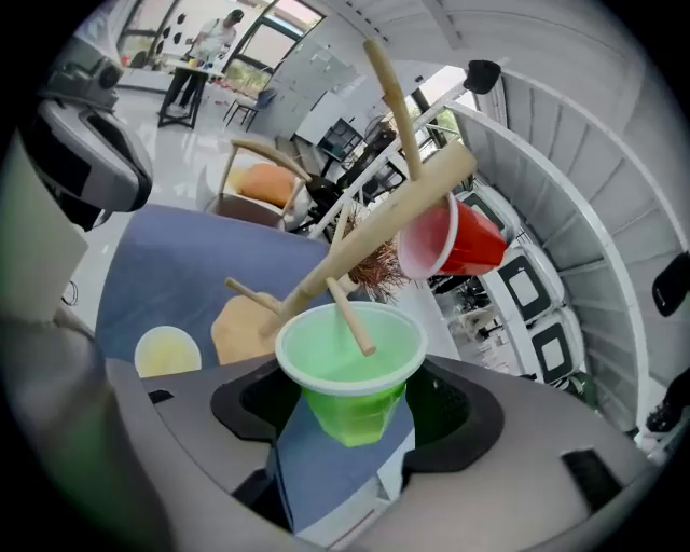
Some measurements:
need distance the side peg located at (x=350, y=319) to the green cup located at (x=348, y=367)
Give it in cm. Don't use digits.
Four centimetres
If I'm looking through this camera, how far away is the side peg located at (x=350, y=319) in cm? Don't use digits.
Nine centimetres
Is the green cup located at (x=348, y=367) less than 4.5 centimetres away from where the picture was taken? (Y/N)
N
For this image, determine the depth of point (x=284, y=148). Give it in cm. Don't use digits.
Two hundred twenty-four centimetres
